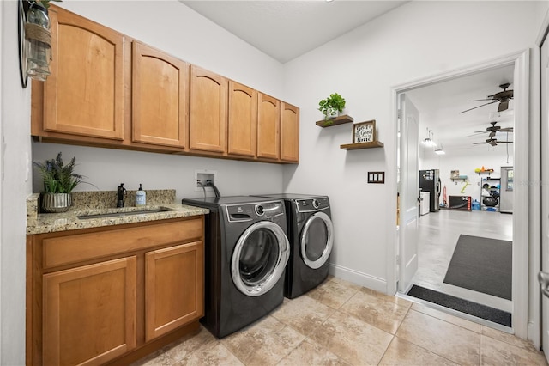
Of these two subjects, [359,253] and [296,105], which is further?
[296,105]

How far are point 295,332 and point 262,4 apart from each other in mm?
2913

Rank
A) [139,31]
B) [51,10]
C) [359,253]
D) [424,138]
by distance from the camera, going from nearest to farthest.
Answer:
[51,10] → [139,31] → [359,253] → [424,138]

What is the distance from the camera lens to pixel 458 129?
6098mm

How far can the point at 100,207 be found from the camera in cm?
174

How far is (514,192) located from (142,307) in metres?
2.66

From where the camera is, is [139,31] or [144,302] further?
[139,31]

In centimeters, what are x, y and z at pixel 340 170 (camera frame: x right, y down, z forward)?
(77, -15, 263)

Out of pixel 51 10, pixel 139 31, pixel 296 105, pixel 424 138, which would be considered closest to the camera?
pixel 51 10

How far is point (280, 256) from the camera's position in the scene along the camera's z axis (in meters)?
1.94

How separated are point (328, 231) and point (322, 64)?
204cm

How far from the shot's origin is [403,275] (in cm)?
231

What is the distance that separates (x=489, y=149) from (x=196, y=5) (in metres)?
11.3

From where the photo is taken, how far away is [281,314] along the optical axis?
6.28ft

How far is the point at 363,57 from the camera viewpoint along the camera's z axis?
246 cm

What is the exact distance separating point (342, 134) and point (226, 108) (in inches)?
53.0

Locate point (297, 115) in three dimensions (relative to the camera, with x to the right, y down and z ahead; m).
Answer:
(0.30, -0.90, 3.00)

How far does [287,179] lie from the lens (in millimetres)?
3217

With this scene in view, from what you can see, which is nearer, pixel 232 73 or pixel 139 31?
pixel 139 31

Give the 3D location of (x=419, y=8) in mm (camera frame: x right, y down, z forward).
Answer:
(1333, -1610, 2072)

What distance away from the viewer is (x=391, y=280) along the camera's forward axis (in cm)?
222

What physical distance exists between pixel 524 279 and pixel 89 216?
3122mm

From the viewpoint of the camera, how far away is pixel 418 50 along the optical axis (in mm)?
2090
